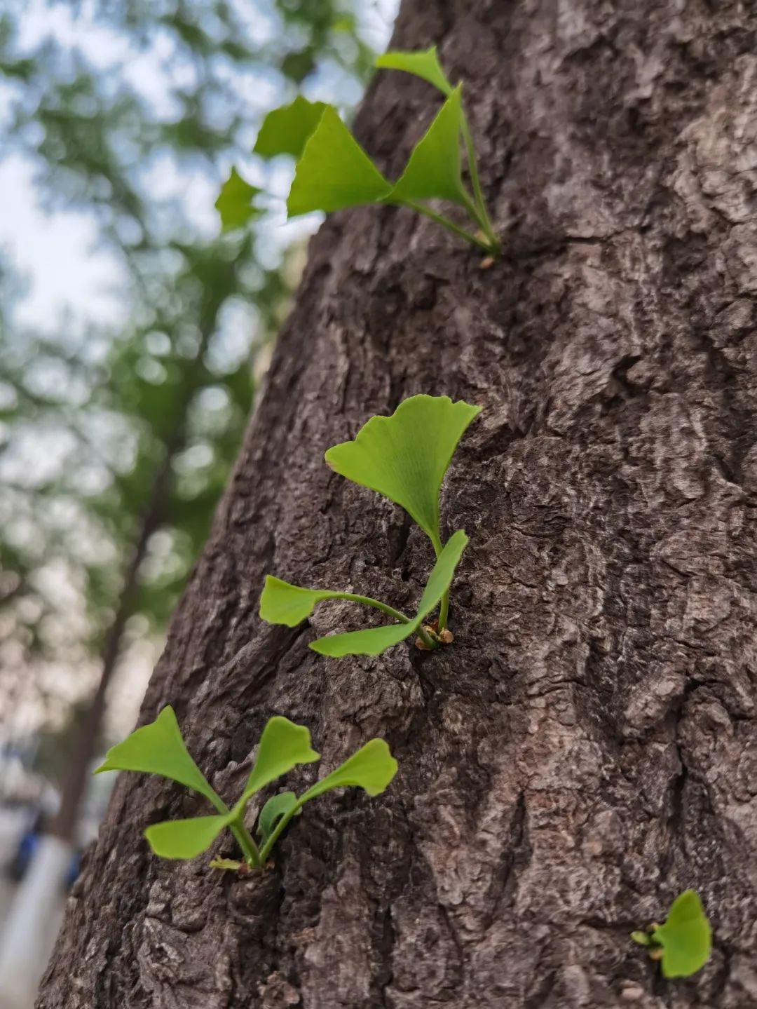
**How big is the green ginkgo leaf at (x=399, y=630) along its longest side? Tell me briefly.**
Probably 33 millimetres.

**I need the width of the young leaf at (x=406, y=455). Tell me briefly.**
I'd put it at 30 millimetres.

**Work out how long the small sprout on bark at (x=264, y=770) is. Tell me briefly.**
It measures roughly 54 millimetres.

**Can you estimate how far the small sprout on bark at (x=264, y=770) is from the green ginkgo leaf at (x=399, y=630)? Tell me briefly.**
I'd say 36 millimetres.

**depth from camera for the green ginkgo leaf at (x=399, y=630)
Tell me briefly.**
I'd estimate 185 millimetres.

